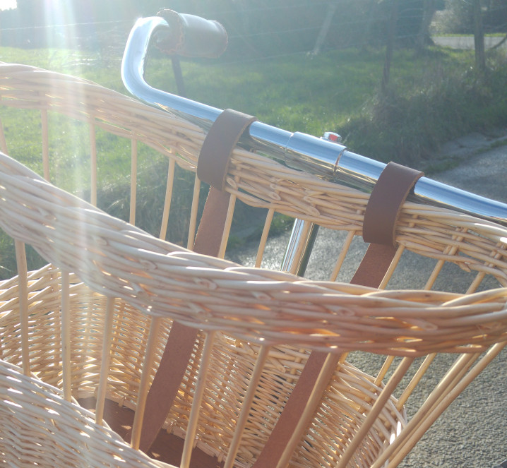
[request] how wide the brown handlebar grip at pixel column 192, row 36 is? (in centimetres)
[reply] 4.1 centimetres.
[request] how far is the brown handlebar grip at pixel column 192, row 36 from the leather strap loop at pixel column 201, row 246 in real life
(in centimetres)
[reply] 20.7 centimetres.
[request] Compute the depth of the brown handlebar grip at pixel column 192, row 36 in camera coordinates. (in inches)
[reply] 30.7 inches.
